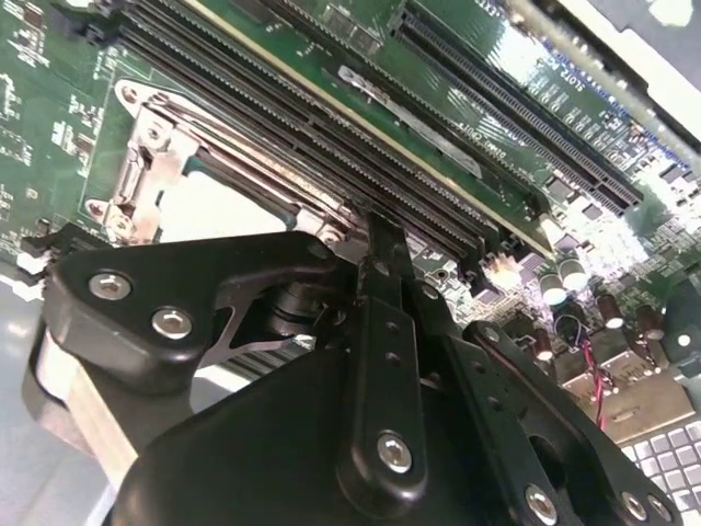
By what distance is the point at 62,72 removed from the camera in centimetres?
14.1

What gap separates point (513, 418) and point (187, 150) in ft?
0.409

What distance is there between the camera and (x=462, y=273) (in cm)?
15.3

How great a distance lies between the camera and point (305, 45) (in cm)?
11.2

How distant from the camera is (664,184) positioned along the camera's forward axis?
13.5 centimetres

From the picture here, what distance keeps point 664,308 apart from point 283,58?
0.536 feet

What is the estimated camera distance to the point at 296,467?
6.1cm

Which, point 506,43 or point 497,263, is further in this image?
point 497,263

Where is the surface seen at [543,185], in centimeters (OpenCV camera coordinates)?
(6.4, -2.5, 14.1)

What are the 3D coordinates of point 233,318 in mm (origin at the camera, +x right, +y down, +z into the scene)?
(-25, 13, 95)

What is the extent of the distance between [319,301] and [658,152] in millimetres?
111

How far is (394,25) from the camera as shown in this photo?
10.9cm

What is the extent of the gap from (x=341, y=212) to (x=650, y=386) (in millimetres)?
134

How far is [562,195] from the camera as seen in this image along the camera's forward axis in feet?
0.462

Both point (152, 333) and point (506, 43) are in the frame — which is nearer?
point (152, 333)

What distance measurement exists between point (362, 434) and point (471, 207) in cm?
10.4

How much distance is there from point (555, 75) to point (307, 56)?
0.069 meters

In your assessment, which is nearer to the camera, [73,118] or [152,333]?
[152,333]

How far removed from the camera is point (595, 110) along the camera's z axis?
0.124 m

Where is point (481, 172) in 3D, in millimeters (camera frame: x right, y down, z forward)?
(39, -26, 126)

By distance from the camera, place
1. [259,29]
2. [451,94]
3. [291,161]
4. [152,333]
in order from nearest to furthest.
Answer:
1. [152,333]
2. [259,29]
3. [451,94]
4. [291,161]

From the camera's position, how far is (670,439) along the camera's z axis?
0.487ft

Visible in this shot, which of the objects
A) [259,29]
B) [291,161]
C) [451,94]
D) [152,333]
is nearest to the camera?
[152,333]
